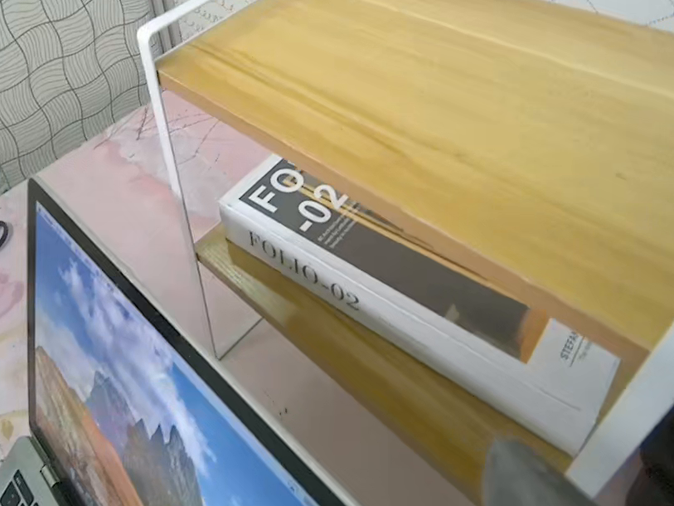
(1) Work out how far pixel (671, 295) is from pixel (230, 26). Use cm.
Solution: 27.3 cm
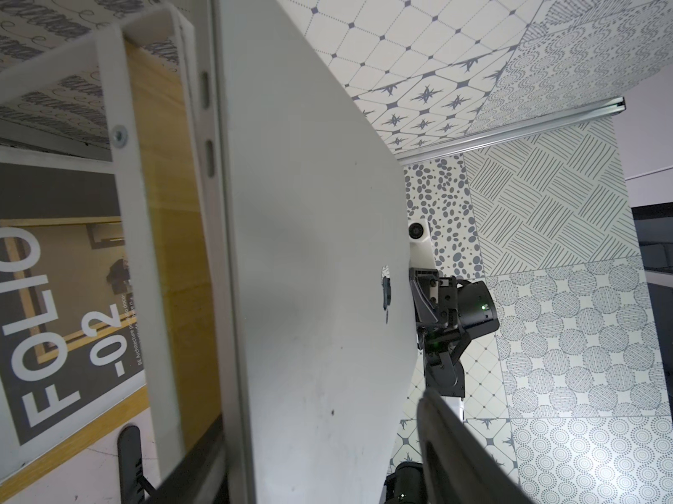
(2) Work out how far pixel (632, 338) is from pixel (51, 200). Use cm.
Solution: 101.8 cm
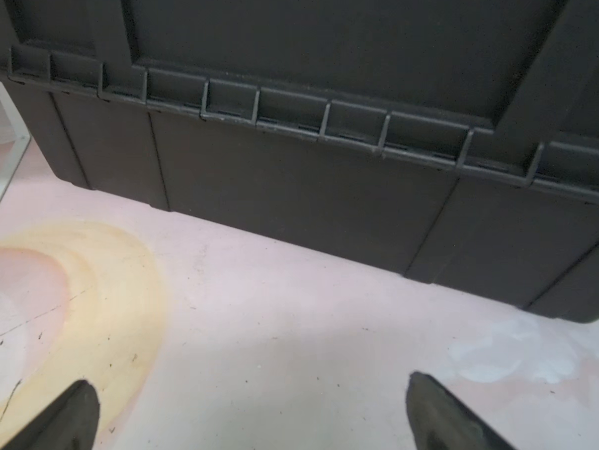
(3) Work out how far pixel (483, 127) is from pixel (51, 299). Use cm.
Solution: 24.7 cm
